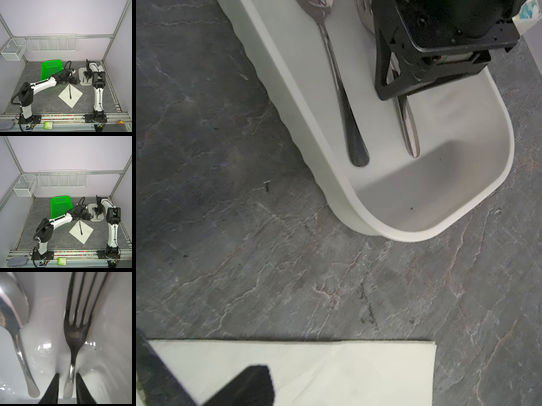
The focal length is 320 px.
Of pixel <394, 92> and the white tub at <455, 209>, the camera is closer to the white tub at <455, 209>.
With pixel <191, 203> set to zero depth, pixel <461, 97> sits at five centimetres.
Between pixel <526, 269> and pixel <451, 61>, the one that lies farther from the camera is pixel <526, 269>.
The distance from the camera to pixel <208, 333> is twenty-two centimetres.
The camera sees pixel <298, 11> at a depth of twenty-eight centimetres.
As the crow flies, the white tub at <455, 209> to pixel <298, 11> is twenty centimetres.
